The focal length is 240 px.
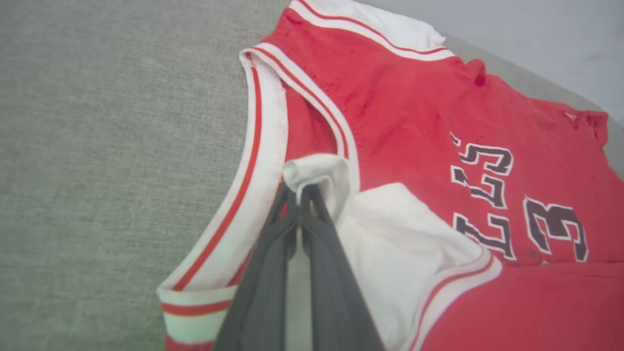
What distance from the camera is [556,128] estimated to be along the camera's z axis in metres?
0.249

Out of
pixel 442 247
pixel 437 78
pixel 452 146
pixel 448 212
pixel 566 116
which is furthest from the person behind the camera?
pixel 566 116

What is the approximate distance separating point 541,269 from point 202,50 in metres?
0.269

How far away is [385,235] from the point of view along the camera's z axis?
0.120m

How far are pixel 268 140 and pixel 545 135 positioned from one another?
281mm

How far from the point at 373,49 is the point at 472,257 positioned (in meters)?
0.165

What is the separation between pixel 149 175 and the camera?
11.5 centimetres

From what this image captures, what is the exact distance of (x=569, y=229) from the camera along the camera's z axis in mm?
185

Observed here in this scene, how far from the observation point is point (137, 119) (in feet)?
0.411

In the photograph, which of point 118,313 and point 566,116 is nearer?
point 118,313

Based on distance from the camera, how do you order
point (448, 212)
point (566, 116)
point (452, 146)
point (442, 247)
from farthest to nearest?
point (566, 116) → point (452, 146) → point (448, 212) → point (442, 247)

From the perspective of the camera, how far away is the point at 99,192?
0.346 feet

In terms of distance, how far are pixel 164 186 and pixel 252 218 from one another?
0.045 metres

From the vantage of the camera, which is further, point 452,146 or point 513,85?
point 513,85

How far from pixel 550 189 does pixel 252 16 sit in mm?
291

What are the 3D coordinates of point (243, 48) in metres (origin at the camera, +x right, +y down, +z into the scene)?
(-0.049, -0.085, 0.171)

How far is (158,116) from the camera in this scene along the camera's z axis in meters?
0.129

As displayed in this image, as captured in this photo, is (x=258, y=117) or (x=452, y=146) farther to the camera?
(x=452, y=146)

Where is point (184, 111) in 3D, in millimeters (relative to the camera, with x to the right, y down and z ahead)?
(-72, -31, 135)

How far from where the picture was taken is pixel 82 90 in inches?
4.87

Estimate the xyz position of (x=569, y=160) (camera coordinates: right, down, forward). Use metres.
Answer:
(0.261, -0.006, 0.229)

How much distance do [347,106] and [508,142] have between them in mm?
156

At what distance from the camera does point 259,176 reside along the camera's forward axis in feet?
0.422
